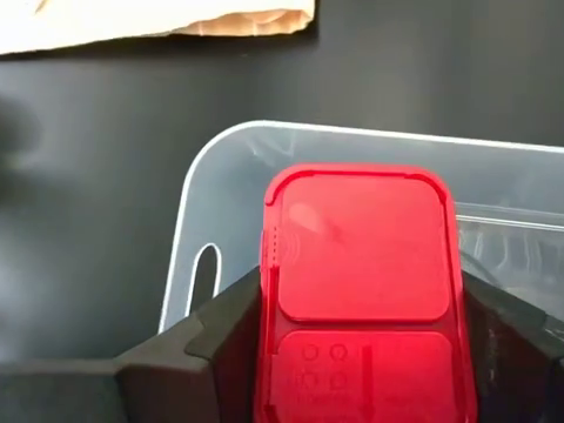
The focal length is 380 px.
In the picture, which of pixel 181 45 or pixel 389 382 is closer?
pixel 389 382

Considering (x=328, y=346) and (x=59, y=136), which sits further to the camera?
(x=59, y=136)

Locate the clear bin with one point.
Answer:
(555, 223)

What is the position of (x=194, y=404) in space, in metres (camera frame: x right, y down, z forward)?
(-0.012, 0.028, 0.055)

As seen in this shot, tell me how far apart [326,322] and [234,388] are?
22 mm

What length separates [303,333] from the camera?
3.12 inches

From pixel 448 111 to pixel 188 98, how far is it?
144 millimetres

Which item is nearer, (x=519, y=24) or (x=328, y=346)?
(x=328, y=346)

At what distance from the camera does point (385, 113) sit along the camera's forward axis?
19.9 cm

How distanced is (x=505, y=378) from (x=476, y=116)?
15.7cm

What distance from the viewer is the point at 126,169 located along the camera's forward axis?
8.89 inches

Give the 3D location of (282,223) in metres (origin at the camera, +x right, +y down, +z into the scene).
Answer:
(0.000, 0.003, 0.088)

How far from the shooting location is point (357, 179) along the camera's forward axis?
0.292 feet

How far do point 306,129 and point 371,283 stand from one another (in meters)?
0.063

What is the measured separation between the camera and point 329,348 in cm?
7.8

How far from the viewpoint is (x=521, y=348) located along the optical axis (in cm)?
6.3

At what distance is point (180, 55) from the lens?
0.229m

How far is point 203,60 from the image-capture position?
0.225 metres
